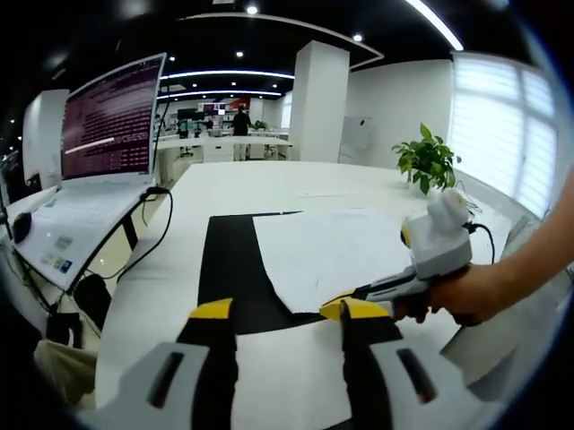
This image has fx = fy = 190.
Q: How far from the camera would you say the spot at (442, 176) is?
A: 751 millimetres
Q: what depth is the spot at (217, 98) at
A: 5518 millimetres
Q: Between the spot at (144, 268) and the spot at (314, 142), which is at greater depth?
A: the spot at (314, 142)
